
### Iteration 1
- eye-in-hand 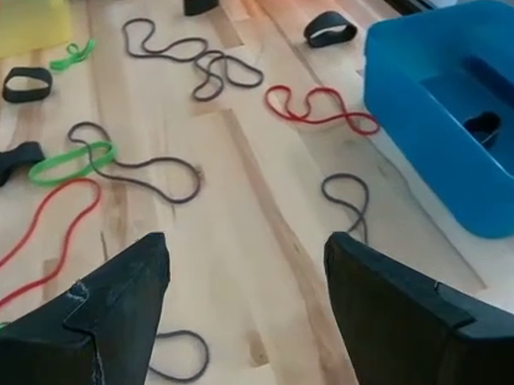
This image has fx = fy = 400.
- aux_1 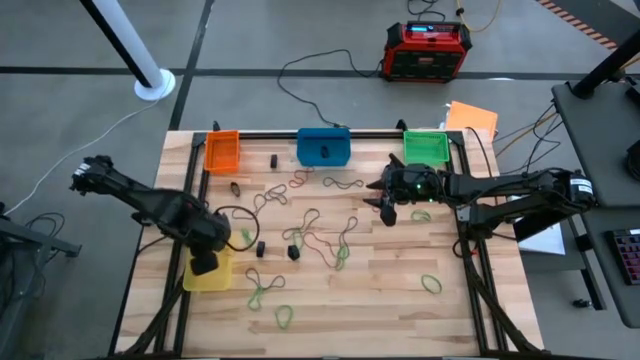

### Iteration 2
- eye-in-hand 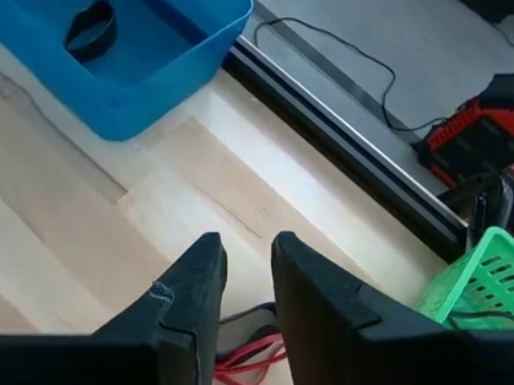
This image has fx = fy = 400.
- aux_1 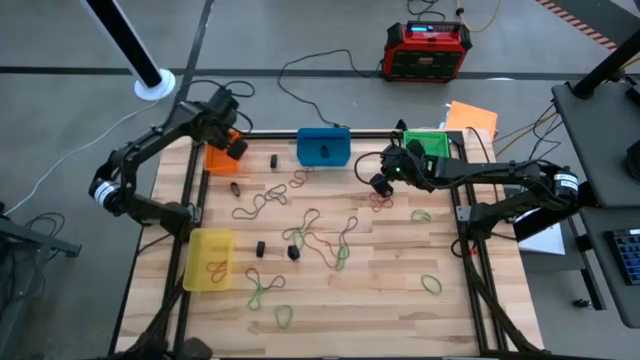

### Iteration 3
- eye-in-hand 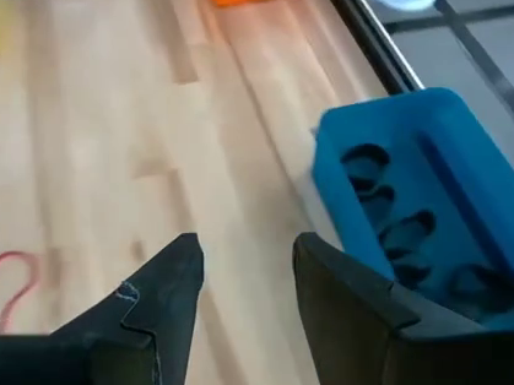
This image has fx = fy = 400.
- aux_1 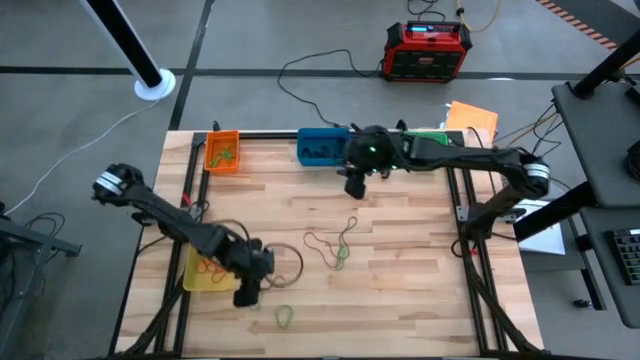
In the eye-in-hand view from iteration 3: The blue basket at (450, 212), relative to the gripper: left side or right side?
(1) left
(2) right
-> (2)
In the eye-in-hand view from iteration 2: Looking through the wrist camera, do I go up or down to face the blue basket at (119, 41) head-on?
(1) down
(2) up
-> (2)
